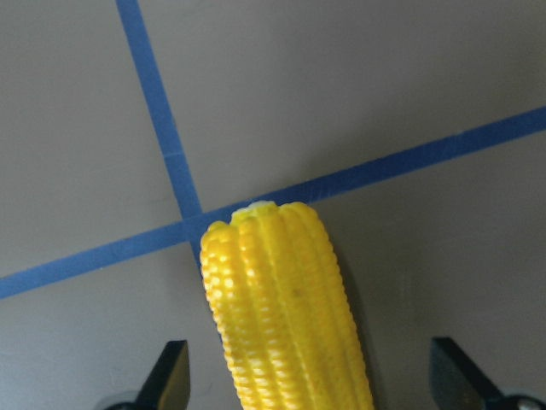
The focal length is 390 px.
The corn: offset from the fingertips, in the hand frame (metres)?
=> left 0.012 m, up 0.029 m, back 0.024 m
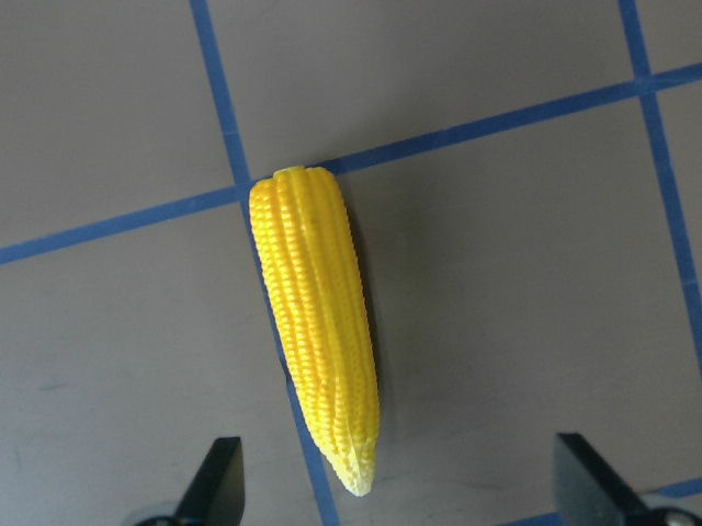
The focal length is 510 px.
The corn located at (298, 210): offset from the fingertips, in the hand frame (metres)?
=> left 0.041 m, up 0.074 m, forward 0.109 m
